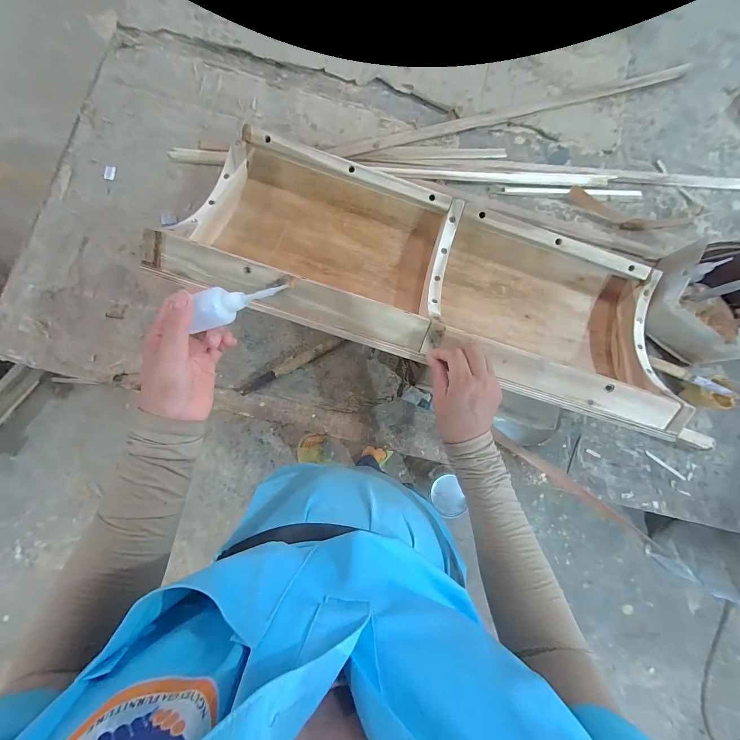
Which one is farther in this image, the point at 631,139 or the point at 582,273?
the point at 631,139

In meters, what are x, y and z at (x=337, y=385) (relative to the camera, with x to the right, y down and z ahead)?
(-0.052, 0.025, 0.504)

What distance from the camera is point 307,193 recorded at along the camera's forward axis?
1.725ft

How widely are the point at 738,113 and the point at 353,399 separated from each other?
1.01 metres

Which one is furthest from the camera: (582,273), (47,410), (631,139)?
(47,410)

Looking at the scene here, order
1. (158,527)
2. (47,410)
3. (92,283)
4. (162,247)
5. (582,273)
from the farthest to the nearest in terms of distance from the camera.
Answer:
(47,410)
(582,273)
(92,283)
(162,247)
(158,527)

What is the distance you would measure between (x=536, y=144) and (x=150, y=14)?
0.73 meters

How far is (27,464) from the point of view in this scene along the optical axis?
48.28 inches

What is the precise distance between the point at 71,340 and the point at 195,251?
0.28 metres

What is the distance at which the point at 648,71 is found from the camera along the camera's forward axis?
65.3 cm

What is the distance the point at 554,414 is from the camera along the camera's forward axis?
1.521 feet

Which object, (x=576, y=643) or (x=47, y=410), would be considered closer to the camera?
(x=576, y=643)

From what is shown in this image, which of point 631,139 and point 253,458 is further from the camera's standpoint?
point 253,458

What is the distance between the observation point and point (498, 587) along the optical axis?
1.091ft

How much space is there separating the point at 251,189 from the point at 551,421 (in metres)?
0.59

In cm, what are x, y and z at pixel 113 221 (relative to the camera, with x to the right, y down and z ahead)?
(-40.7, -23.5, 50.2)

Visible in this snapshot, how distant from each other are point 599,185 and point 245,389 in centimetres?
74.2

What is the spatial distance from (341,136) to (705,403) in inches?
30.54

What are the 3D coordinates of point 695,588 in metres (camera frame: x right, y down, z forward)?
(1.418, 0.953, 1.378)

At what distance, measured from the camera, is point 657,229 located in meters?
0.60

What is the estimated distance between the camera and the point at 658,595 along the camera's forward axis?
1.37 m

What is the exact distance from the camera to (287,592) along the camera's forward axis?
0.655ft

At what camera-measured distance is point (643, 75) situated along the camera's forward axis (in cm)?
63.5
